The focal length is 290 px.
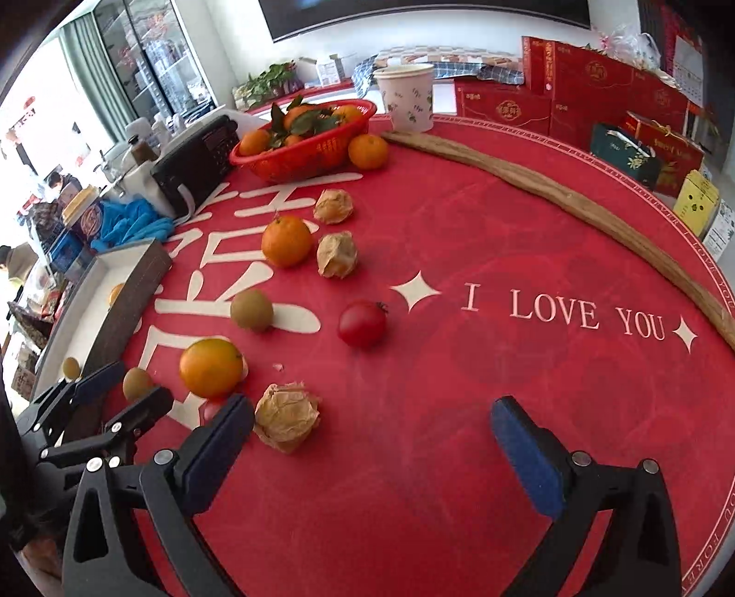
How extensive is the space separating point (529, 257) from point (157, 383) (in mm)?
271

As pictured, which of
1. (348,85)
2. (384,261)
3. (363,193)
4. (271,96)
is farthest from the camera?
(271,96)

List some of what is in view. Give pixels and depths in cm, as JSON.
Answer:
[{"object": "paper cup", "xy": [406, 96], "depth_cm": 26.3}, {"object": "tomato", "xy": [362, 323], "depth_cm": 13.4}, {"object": "long wooden stick", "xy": [577, 207], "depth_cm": 16.7}, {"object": "husked fruit", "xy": [286, 416], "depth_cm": 10.9}]

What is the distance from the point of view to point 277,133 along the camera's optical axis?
0.255 metres

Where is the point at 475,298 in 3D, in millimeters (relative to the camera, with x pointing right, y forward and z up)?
(59, 149, 1)

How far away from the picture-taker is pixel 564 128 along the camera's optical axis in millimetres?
857

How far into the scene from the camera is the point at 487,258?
0.165 metres

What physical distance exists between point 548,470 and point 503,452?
0.149 ft

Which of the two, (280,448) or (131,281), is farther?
(131,281)

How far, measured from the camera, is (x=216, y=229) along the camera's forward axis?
0.265 metres

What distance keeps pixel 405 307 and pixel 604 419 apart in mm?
124

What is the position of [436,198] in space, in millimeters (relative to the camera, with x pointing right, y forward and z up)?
(54, 210, 79)

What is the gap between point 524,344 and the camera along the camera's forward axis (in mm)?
127

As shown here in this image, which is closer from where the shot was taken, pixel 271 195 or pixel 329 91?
pixel 271 195

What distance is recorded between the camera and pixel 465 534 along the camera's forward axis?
3.21 inches

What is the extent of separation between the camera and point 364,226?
205 millimetres

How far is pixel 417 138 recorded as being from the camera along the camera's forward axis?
0.271 meters

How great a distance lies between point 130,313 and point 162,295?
3.8 cm
